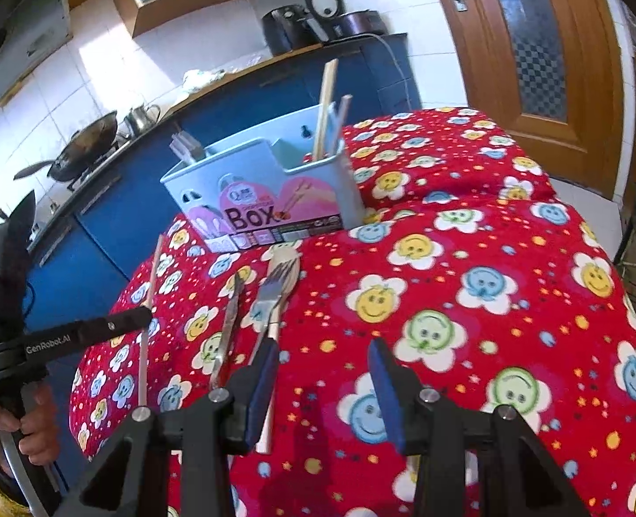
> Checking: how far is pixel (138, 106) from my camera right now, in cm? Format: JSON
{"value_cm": 79.7}
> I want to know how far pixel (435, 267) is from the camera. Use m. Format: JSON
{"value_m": 0.171}
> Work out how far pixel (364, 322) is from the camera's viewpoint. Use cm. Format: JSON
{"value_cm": 16.4}
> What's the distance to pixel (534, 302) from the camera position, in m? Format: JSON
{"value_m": 0.122}
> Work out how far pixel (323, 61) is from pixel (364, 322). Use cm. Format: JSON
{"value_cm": 104.7}
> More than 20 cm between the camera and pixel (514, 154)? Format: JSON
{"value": true}
